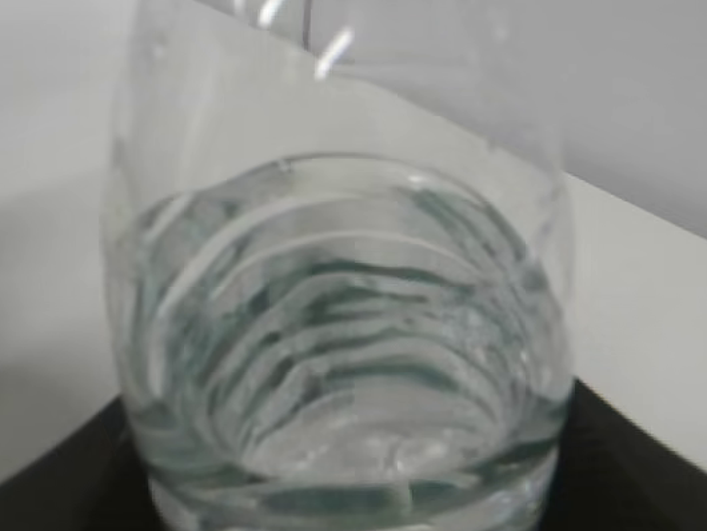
I'm trying to figure out if point (118, 328) or point (578, 199) is closer to the camera. Which?
point (118, 328)
Find the depth of point (635, 15). Answer in cm.
approx. 31.5cm
How far does the camera sit from point (592, 308)? Answer in cm.
approx. 28.3cm
Relative to the camera, is point (120, 22) farther off than point (124, 384)?
yes
